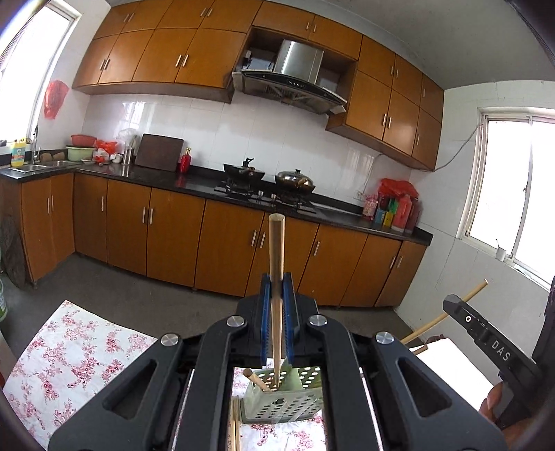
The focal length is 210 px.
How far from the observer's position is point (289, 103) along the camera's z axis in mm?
1638

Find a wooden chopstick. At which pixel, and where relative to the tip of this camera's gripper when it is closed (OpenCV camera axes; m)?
(276,250), offset (0.000, -0.022, -0.023)

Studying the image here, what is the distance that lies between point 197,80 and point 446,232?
234.2 centimetres

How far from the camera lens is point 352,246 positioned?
1.508 meters

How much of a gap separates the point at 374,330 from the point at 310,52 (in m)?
2.324

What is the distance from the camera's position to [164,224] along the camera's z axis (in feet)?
4.118

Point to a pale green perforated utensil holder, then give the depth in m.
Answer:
[288, 404], 0.217 m

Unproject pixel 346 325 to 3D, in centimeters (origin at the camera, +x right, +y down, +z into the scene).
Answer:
(55.6, 80.0, 151.5)

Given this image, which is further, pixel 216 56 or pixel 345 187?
pixel 345 187

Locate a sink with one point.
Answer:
(38, 167)

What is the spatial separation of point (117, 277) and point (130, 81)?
4.994 feet

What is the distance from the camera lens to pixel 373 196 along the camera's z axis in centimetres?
195.7

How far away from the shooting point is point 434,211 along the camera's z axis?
1.635m

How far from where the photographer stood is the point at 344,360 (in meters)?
0.056

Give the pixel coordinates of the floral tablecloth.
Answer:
(69, 357)

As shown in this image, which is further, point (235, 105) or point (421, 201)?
point (421, 201)

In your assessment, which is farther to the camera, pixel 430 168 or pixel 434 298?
pixel 430 168

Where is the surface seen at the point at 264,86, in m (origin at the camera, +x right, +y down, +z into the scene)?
(-0.096, -1.035, 1.353)

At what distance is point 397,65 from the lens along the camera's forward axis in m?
1.309

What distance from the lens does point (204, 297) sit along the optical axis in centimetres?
145.3

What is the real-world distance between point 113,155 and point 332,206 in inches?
83.37
